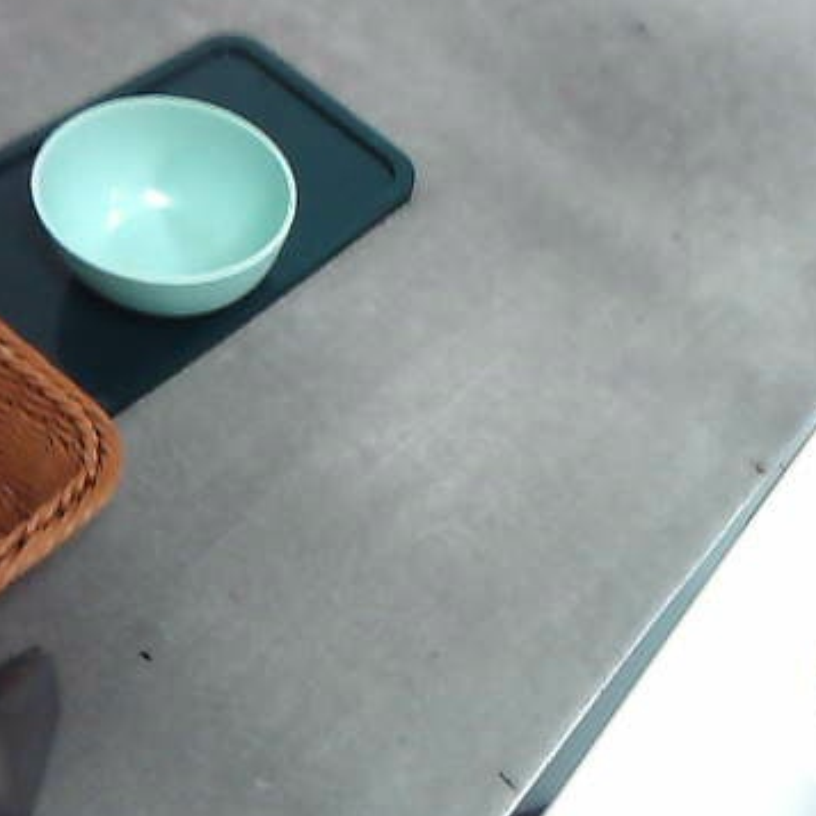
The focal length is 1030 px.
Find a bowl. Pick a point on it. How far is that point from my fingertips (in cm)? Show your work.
Where the fingertips would meet: at (455, 671), depth ~ 12.3 cm
Bowl: at (163, 193), depth ~ 55.5 cm
Ahead = object depth - fingertip depth = 55.5 - 12.3 = 43.2 cm
Right of the fingertips ~ -15.2 cm
Down from the fingertips ~ -15.2 cm
Straight-line distance = sqrt(ahead**2 + right**2 + down**2) = sqrt(43.2**2 + (-15.2)**2 + (-15.2)**2) = 48.3 cm
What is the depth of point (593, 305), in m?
0.58
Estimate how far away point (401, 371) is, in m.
0.53
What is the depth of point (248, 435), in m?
0.49
